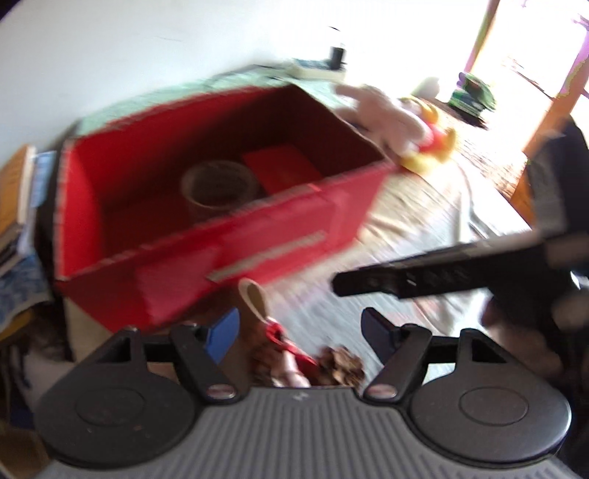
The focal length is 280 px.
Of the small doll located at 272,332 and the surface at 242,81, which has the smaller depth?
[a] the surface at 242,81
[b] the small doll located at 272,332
b

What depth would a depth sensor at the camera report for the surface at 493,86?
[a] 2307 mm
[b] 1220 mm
b

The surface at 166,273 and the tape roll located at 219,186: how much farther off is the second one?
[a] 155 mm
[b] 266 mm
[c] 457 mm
a

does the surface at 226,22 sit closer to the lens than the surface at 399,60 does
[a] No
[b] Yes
b

